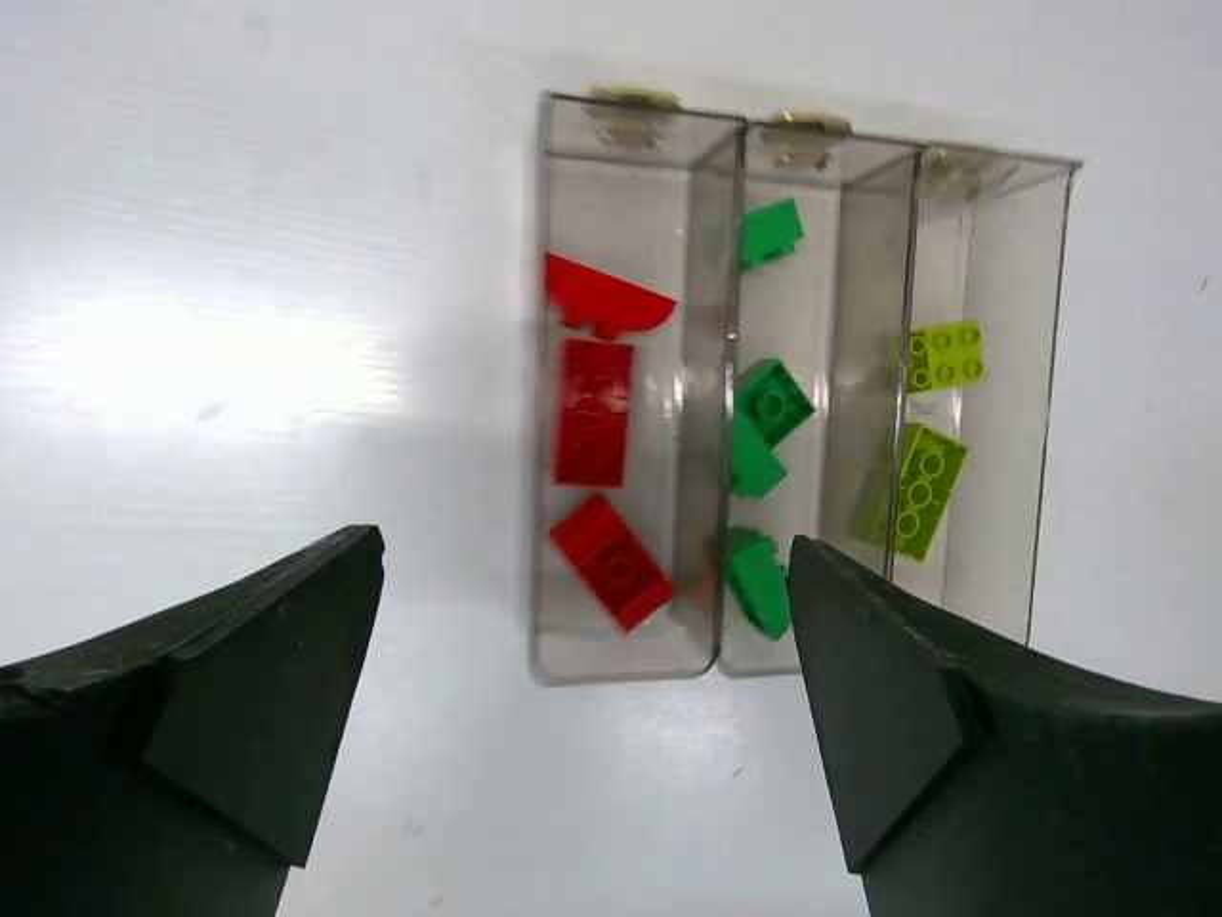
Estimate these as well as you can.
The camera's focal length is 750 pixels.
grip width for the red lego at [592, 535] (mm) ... 29
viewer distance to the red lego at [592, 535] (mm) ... 332
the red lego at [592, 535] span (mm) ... 59
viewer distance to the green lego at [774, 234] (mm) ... 326
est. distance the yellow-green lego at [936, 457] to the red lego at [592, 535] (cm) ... 17.6
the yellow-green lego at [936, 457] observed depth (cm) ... 36.9
